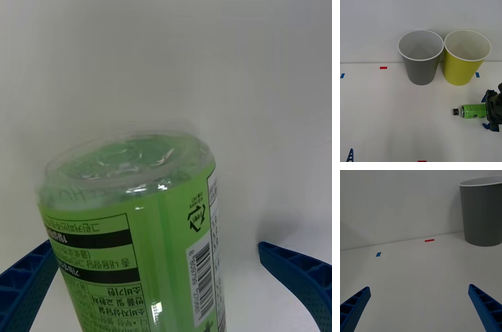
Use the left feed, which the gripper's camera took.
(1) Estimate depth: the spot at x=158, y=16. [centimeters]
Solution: 10.4 cm
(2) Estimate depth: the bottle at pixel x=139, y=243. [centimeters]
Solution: 7.3 cm
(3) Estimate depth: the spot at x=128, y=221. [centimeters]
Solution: 7.1 cm
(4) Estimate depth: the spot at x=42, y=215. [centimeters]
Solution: 8.2 cm
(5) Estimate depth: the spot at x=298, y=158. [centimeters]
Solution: 11.5 cm
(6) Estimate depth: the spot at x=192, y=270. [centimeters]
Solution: 8.5 cm
